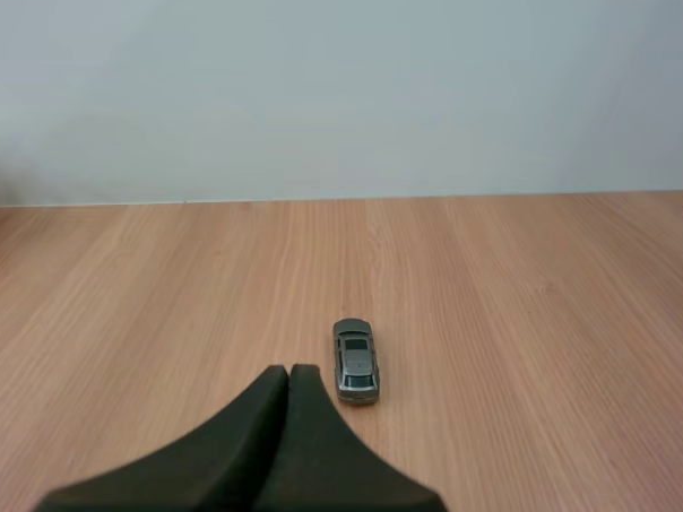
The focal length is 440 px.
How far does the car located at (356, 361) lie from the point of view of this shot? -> Maybe 0.263 m.
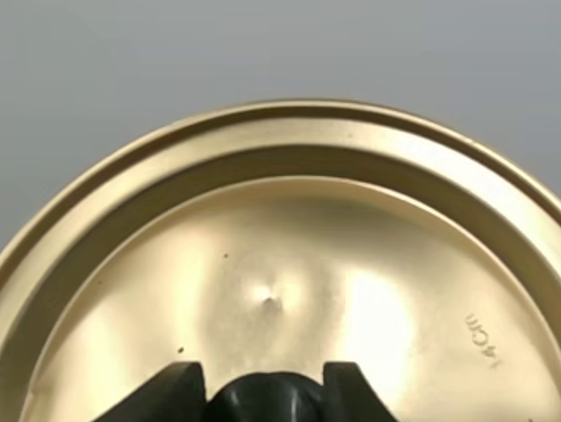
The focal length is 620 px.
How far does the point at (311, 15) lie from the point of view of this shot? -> Maybe 0.394 m.
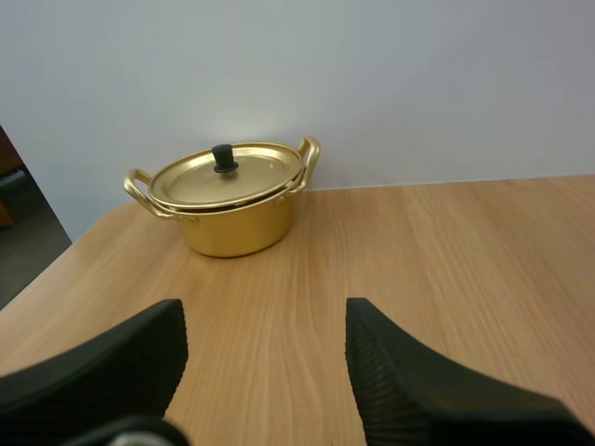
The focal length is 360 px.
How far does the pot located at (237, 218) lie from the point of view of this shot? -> Maybe 0.352 m.
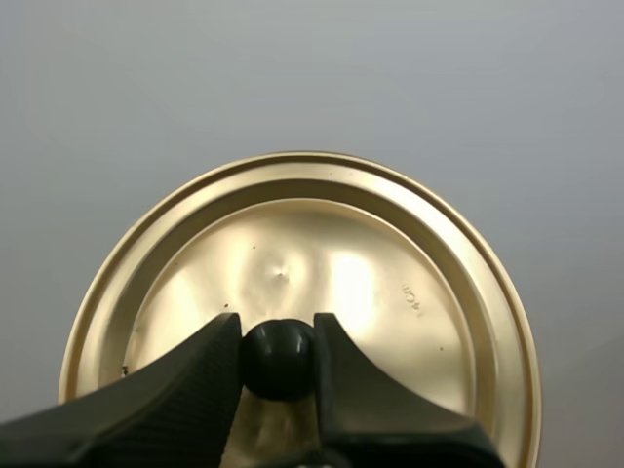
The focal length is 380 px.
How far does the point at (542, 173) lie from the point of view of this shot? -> Maybe 0.429 m.
